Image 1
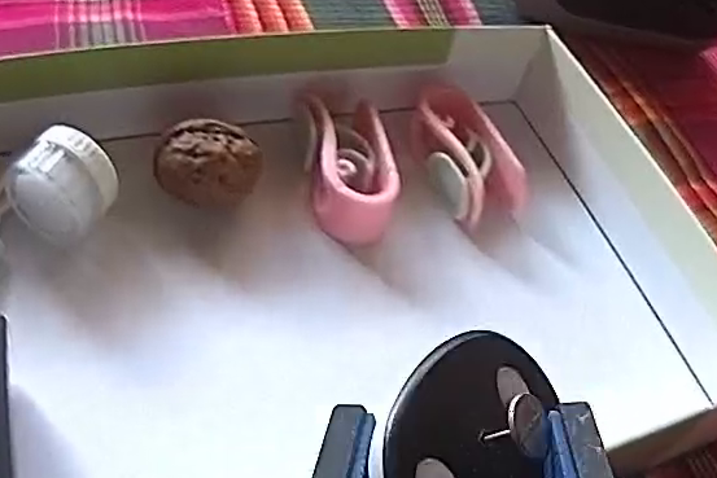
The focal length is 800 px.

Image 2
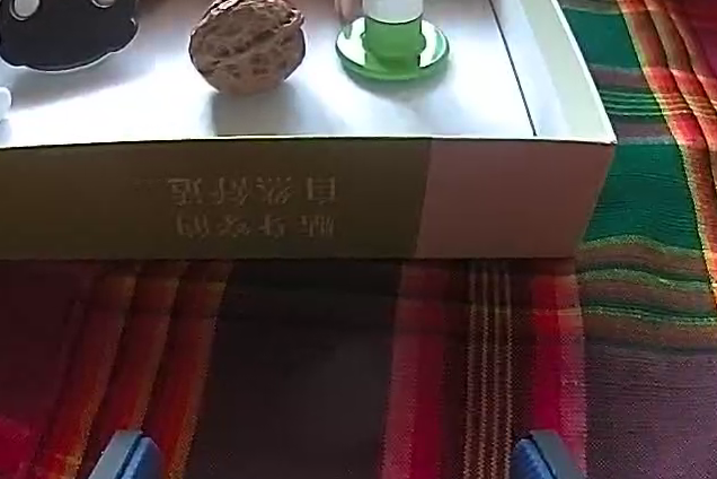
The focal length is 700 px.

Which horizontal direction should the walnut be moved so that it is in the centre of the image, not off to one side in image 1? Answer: Right.
